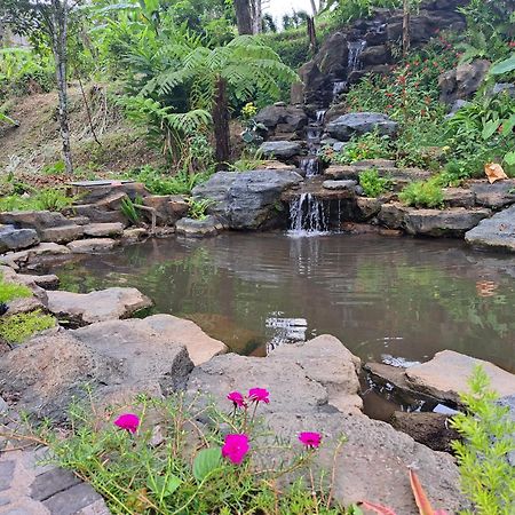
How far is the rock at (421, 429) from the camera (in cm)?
269.1
